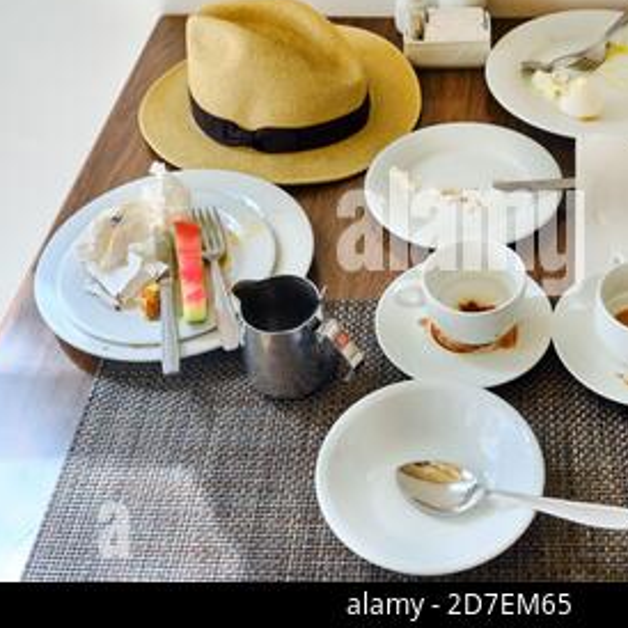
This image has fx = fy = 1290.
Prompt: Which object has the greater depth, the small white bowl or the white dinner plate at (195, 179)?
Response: white dinner plate

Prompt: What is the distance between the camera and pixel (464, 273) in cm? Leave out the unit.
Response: 105.4

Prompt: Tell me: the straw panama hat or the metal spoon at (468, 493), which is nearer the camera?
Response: metal spoon

